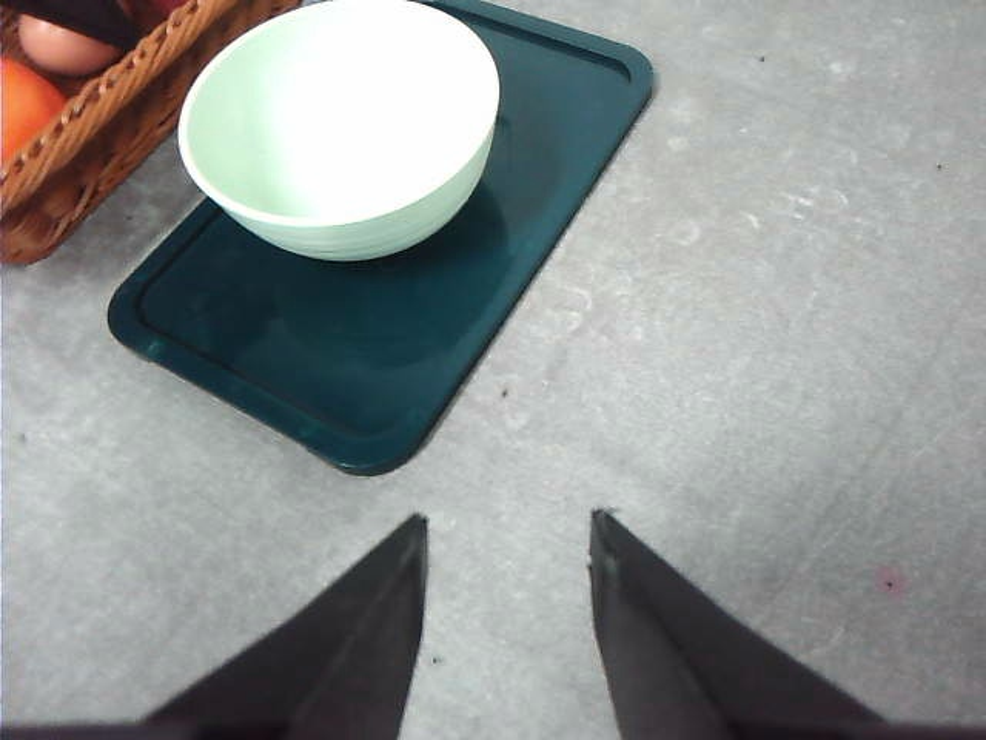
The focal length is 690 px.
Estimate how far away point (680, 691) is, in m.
0.076
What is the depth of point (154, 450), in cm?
29.0
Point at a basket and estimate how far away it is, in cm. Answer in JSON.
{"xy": [117, 114], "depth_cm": 32.7}
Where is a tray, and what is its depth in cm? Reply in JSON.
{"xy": [347, 355], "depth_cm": 30.2}
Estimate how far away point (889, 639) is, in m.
0.241
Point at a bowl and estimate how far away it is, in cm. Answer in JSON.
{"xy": [336, 130], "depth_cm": 34.4}
